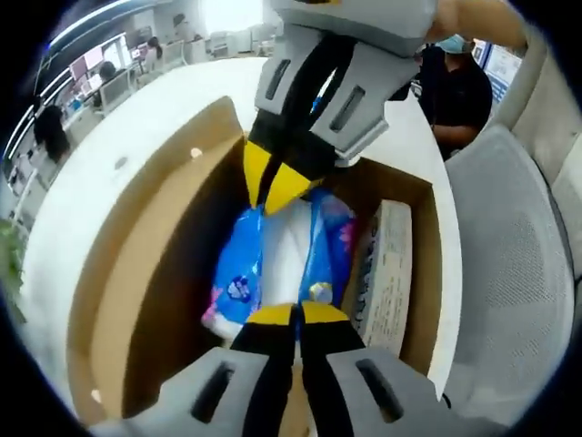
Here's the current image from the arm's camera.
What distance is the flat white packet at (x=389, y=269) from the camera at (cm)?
approximately 11.1 cm
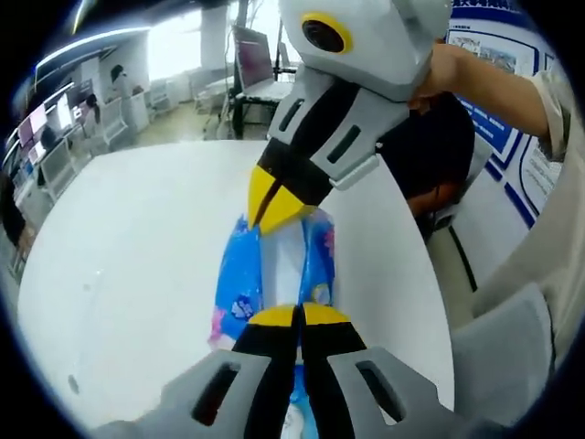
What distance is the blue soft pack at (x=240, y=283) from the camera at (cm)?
approximately 12.0 cm
